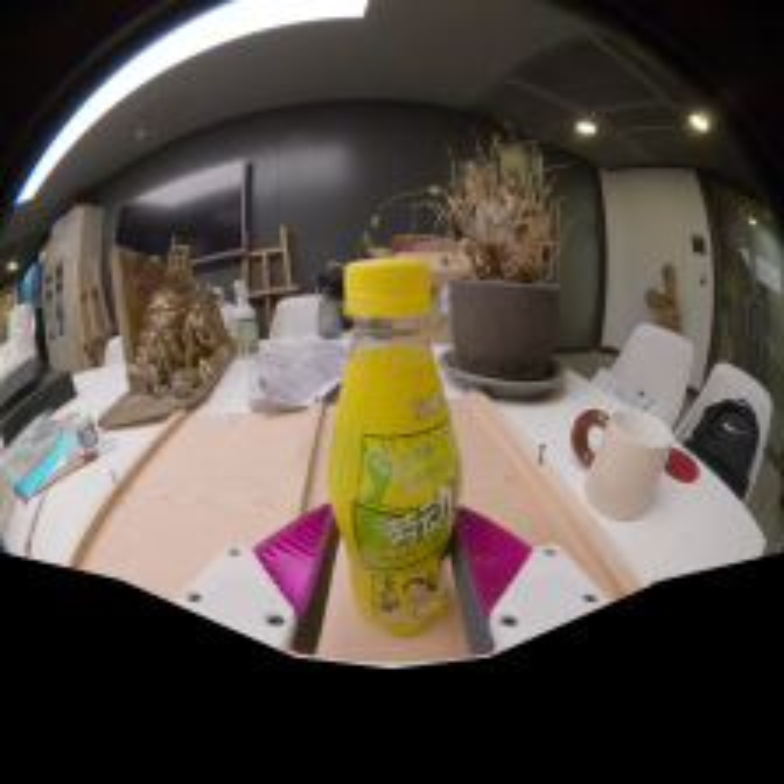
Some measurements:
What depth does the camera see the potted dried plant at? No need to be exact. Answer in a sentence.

Its depth is about 529mm.

